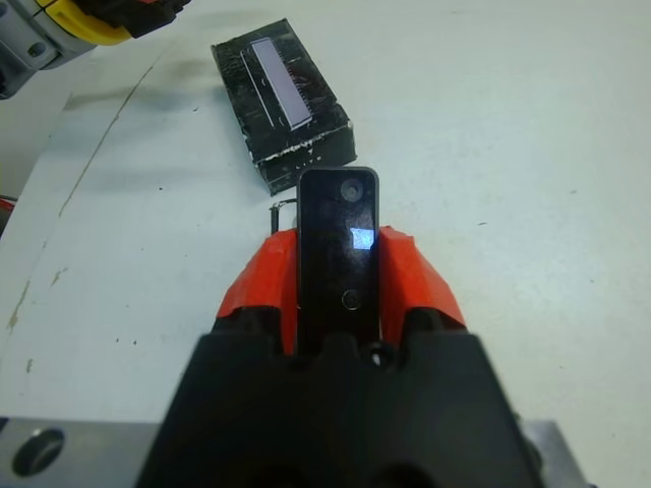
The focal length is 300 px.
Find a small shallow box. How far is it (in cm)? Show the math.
Pixel: (295, 126)
Edge pixels: (239, 122), (326, 84)
Span in the image = √((326 − 239)² + (122 − 84)²) = 95 px
Real span ≈ 5.4 cm
Distance = focal length × real span / span in the image = 300 × 5.4 / 95 = 17.1 cm
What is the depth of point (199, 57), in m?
0.24
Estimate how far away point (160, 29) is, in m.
0.26
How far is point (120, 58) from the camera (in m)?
0.25
